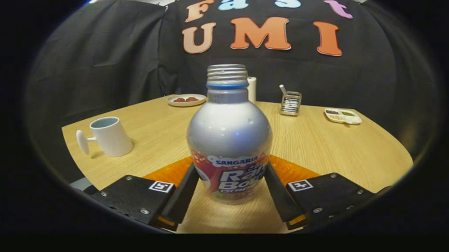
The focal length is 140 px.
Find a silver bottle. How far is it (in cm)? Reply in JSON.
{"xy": [228, 135], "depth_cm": 8.5}
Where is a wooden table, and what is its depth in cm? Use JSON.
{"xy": [327, 148], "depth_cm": 28.4}
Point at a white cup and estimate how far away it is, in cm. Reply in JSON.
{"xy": [111, 135], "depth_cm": 22.1}
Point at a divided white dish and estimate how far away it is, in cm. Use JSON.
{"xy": [342, 115], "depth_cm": 44.3}
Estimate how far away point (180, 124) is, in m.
0.46
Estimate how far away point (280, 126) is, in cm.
43.1
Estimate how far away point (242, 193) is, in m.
0.11
